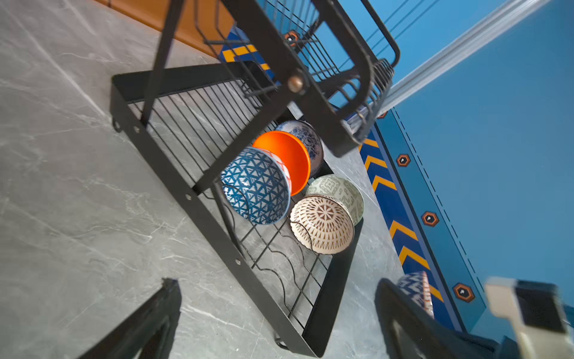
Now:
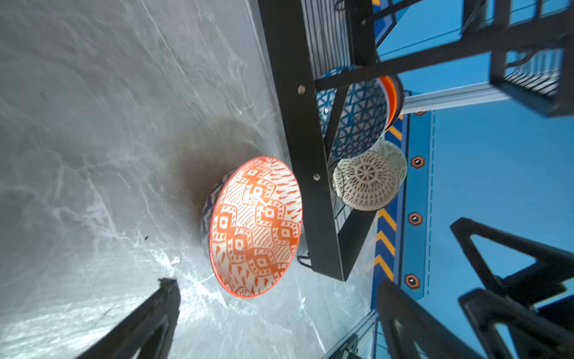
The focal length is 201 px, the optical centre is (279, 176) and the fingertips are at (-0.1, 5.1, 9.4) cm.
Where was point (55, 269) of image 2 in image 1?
out of view
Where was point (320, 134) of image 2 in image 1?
[221, 228]
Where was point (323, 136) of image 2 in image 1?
[224, 229]
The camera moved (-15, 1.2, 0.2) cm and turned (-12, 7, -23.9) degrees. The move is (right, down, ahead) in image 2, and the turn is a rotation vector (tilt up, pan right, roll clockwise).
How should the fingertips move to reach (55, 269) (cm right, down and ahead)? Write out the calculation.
Same point in image 1: out of view, so can't triangulate
Depth ≈ 12.2 cm
Right of the camera ≈ -13.7 cm
Down from the camera ≈ 5.3 cm
From the fingertips = (right, down, depth) - fingertips = (-13.7, 5.3, 12.2) - (-0.1, 5.1, 9.4) = (-13.6, 0.2, 2.8) cm
Between the fingers? no
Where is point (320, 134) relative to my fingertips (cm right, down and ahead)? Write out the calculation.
Same point in image 1: (221, 228)
Lens distortion: small
With the camera's turn undone = (221, 228) rotated by (12, -7, 23.9) degrees = (187, 154)
Shift in x = 187 - 320 = -133 px
Pixels from centre = 187 - 279 = -92 px
Depth = (focal length · move right - pixels from centre · move ahead) / shift = (201 · (-15) - (-92) · 0.2) / (-133) = (-3015 - (-18.4)) / (-133) = -2996.6 / (-133) = 22.5 cm
Right of the camera ≈ 4.6 cm
Down from the camera ≈ -4.4 cm
From the fingertips = (right, down, depth) - fingertips = (4.6, -4.4, 22.5) - (-0.1, 5.1, 9.4) = (4.7, -9.5, 13.1) cm
Between the fingers? no
